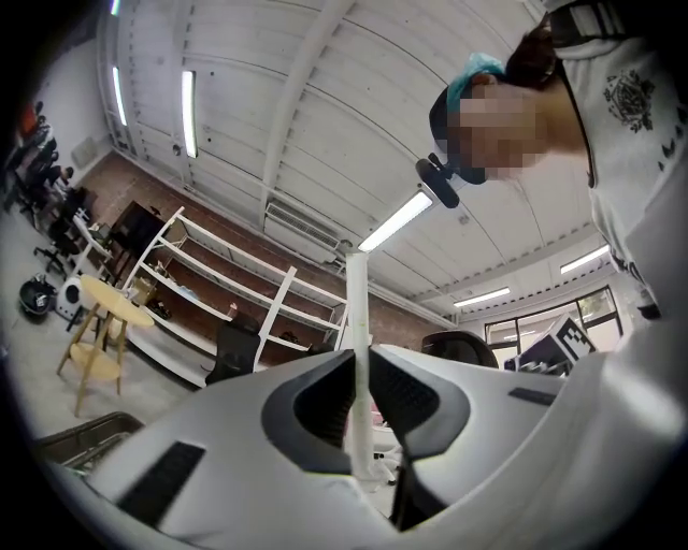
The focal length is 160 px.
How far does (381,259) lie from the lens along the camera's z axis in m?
2.80

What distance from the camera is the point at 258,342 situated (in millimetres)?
1376

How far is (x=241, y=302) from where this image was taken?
6.584ft

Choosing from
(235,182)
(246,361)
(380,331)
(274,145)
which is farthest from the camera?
(380,331)

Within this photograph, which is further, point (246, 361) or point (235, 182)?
point (235, 182)

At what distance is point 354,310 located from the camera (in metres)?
0.11

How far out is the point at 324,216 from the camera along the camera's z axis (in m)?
2.24

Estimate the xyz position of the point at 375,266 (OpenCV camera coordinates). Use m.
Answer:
(0.498, -0.111, 3.020)

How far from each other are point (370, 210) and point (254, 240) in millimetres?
1917

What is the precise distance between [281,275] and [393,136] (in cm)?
200.7

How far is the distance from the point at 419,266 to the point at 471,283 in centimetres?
103.5

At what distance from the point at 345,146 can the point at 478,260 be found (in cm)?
252.6

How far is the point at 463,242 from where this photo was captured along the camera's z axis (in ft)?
6.61

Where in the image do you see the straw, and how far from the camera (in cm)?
(357,323), 10.7 cm

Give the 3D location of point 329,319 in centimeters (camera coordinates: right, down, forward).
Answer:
(-31.9, 75.7, 253.7)

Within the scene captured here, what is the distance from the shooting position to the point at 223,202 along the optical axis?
2.35 meters

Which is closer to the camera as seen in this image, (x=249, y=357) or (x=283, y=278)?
(x=249, y=357)

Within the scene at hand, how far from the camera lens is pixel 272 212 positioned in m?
2.10
